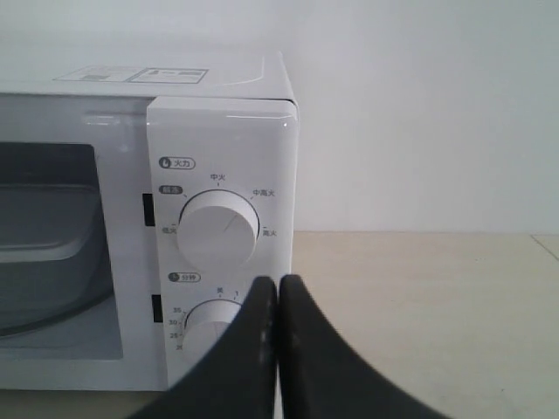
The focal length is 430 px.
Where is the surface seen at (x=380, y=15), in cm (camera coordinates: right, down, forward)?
(12.0, -20.6, 50.7)

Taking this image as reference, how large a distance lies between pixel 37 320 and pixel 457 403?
0.359m

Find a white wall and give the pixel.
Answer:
(419, 105)

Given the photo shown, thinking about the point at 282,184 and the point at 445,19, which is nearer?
the point at 282,184

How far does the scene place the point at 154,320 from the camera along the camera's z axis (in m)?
0.314

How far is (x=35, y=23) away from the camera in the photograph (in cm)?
49.7

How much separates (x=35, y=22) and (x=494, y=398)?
0.606 metres

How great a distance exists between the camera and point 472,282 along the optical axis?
532mm

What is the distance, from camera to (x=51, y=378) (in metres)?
0.341

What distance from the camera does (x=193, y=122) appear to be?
22.4cm

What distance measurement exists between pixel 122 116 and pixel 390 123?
0.399 m

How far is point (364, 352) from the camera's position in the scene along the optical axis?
16.49 inches

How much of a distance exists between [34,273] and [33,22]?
0.307m

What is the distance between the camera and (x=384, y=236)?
2.080 feet

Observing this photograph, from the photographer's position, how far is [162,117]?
222 millimetres

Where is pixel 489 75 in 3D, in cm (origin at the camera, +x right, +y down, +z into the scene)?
(26.4, -14.4, 54.2)

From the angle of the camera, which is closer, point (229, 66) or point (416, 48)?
point (229, 66)
